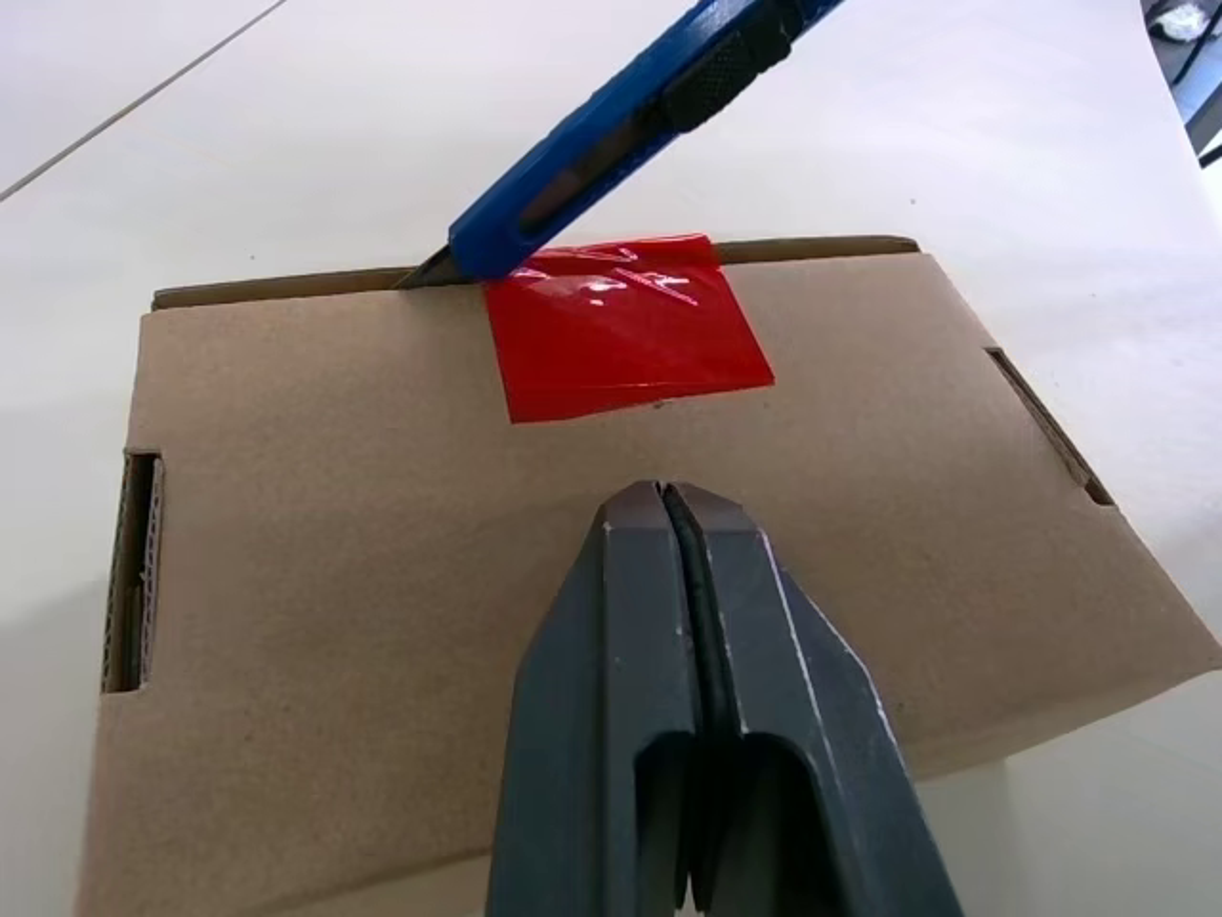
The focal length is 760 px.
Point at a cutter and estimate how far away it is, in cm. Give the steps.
Position in the image: (602, 144)
Endpoints: (604, 84), (658, 151)
Apparent span = √((658 − 604)² + (151 − 84)²) = 86 px
Actual span ≈ 1.3 cm
Distance from the camera = focal length × actual span / apparent span = 760 × 1.3 / 86 = 11.5 cm
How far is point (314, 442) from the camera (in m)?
0.107
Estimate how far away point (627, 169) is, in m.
0.124
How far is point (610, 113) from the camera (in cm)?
11.6
